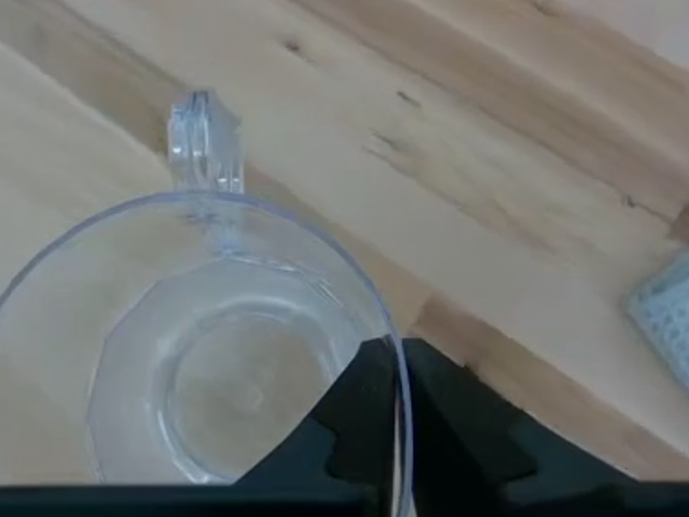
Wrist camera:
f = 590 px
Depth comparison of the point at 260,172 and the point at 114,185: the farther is the point at 260,172.
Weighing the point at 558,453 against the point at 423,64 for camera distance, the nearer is the point at 558,453.
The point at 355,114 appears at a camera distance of 34.5 cm.
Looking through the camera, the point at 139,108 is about 36.3 cm away.
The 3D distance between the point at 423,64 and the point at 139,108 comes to 17.4 cm.
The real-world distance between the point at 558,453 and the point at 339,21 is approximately 33.1 cm.
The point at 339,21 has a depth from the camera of 35.2 cm.
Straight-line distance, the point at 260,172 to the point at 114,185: 15.2 cm.
